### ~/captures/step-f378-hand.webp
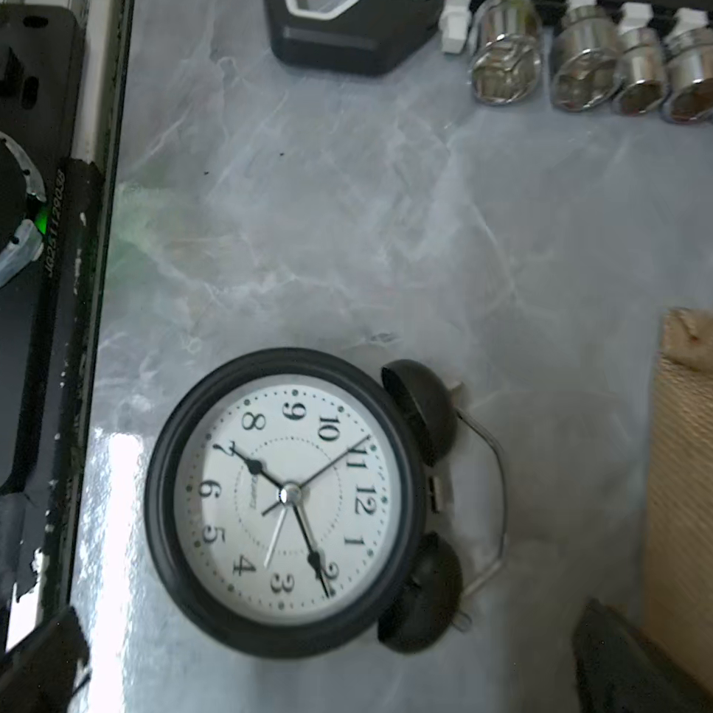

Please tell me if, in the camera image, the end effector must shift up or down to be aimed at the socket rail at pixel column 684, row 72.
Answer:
up
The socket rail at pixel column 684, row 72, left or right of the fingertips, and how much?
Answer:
right by 16.2 cm
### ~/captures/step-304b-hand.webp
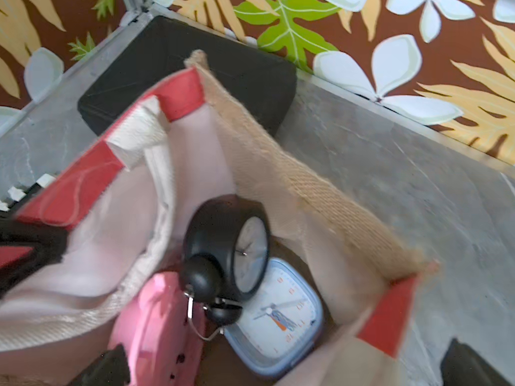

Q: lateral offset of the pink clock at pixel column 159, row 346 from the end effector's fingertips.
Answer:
left by 8.9 cm
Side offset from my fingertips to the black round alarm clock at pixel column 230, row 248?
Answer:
left by 4.0 cm
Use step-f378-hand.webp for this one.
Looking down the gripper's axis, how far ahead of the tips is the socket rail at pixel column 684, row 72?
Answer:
19.0 cm
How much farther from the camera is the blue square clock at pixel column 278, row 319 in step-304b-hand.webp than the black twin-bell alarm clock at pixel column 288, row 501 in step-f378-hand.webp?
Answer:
17.8 cm
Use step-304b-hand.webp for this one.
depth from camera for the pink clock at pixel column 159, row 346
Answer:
24.9 cm
